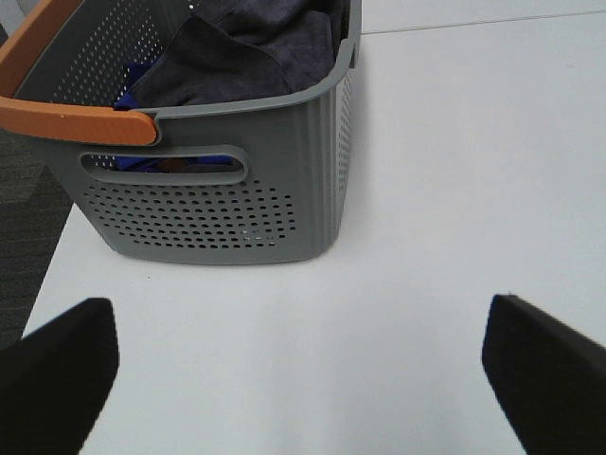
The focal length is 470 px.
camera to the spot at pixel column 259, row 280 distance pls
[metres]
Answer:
0.424
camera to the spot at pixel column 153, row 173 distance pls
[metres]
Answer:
0.341
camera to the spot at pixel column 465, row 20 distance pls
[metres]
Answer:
0.685
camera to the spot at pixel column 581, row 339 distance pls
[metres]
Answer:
0.095
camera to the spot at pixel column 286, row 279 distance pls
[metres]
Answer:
0.422
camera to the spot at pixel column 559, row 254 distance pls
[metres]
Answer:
0.412
